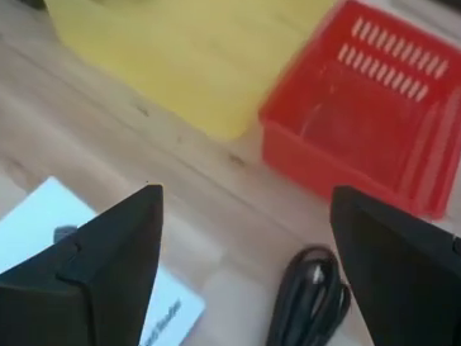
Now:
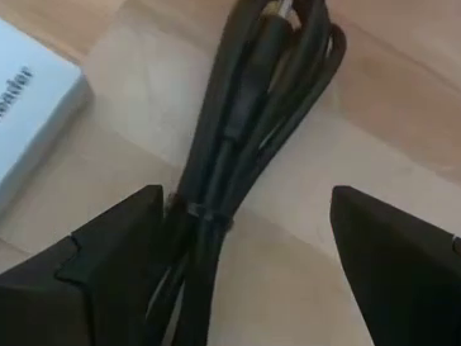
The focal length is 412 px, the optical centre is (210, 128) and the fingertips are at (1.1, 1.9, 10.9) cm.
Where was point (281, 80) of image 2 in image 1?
[320, 309]
